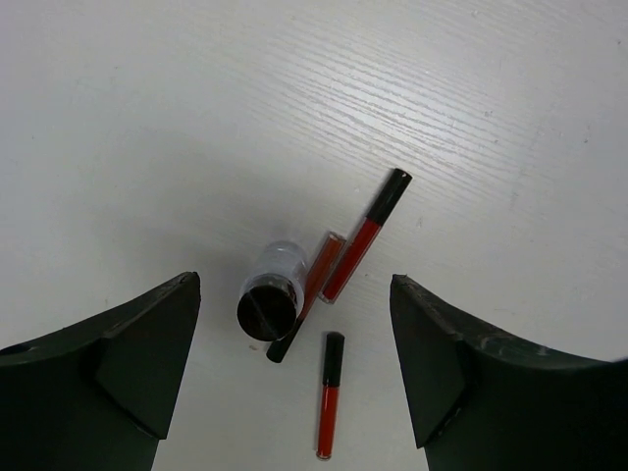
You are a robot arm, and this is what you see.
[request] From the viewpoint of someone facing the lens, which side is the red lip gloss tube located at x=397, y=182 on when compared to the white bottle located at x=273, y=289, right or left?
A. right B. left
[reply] B
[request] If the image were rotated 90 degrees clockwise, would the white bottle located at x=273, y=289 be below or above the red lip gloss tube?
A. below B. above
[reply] B
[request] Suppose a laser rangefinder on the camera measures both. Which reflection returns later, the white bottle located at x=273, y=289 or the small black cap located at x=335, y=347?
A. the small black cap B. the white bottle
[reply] A
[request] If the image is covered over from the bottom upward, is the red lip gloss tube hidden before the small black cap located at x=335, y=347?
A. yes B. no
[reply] B
